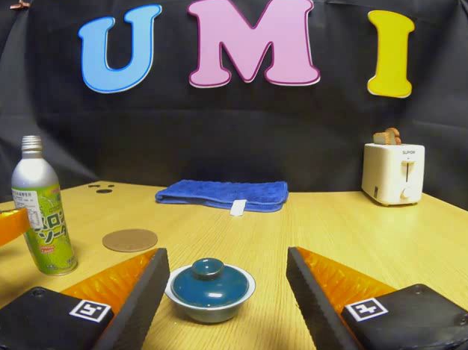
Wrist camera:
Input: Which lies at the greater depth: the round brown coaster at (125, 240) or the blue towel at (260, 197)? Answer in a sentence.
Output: The blue towel is further away.
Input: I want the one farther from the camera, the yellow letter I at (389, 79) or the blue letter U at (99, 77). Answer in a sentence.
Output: The blue letter U is the more distant one.
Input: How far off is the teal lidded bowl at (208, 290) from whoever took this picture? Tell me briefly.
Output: Somewhere near 157 millimeters.
